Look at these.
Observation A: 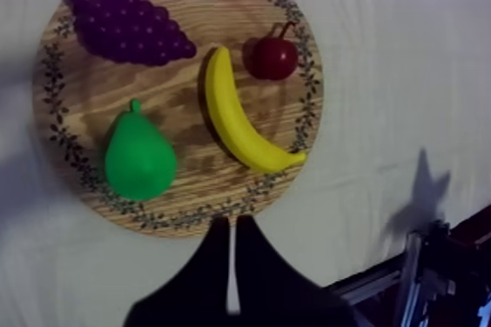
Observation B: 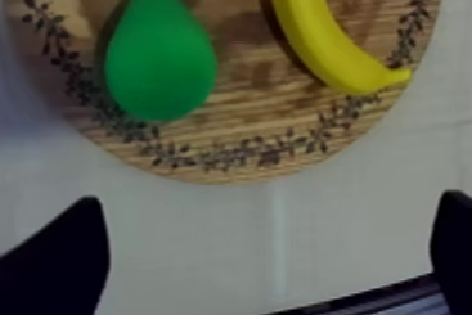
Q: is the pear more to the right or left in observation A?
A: left
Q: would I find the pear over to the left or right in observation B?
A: left
